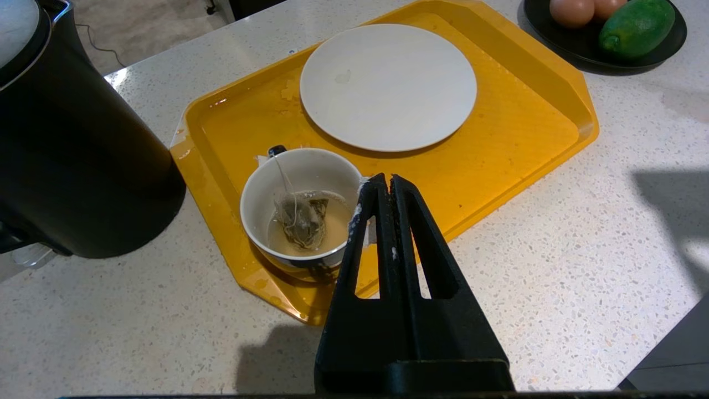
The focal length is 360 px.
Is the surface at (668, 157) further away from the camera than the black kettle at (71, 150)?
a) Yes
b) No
a) Yes
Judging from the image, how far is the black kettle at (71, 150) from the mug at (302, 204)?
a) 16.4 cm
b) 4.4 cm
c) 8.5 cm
a) 16.4 cm
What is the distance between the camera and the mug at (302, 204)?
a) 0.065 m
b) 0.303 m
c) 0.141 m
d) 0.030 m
b) 0.303 m
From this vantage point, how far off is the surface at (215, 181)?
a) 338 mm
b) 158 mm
a) 338 mm
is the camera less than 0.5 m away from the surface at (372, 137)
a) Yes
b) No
a) Yes
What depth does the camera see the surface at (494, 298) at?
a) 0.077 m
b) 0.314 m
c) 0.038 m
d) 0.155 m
b) 0.314 m
